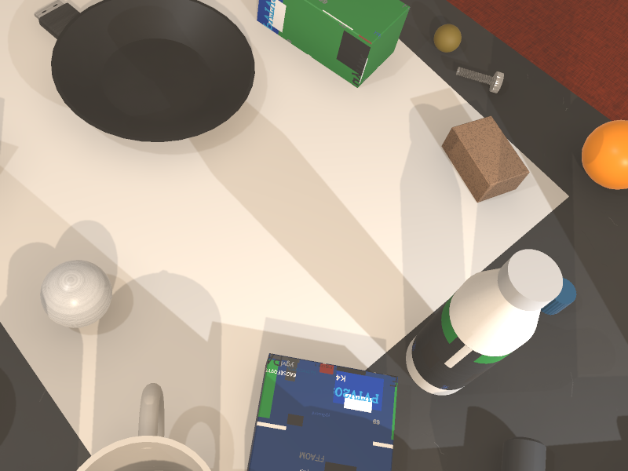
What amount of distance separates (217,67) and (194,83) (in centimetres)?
2.7

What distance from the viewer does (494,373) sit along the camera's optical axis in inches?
18.21

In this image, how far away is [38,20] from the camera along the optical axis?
1.777 feet

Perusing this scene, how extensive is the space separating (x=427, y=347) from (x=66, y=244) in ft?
0.875

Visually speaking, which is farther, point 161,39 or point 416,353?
point 161,39

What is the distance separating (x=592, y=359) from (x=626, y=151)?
0.174 m

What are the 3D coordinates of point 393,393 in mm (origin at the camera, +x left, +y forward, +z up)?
(-52, 414, -104)

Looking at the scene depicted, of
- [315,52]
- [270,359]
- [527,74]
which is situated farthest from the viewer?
[527,74]

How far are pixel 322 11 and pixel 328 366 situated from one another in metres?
0.301

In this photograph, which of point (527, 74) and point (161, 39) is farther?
point (527, 74)

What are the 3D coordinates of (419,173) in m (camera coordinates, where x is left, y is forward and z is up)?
(-0.090, 0.538, 0.053)

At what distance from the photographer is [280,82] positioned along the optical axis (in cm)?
56.2

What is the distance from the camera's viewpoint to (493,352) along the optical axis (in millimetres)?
363

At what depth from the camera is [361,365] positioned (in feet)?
1.473

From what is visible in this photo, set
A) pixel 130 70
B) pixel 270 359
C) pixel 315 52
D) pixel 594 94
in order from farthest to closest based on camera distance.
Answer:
pixel 594 94 > pixel 315 52 > pixel 130 70 > pixel 270 359

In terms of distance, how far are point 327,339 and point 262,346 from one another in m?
0.047

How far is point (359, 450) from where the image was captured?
393mm

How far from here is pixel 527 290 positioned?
1.052ft

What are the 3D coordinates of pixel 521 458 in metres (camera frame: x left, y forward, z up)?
(-0.134, 0.407, -0.144)

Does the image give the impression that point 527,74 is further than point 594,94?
No

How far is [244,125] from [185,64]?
78 millimetres

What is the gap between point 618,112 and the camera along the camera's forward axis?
1651mm

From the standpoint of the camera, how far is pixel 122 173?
49.2cm
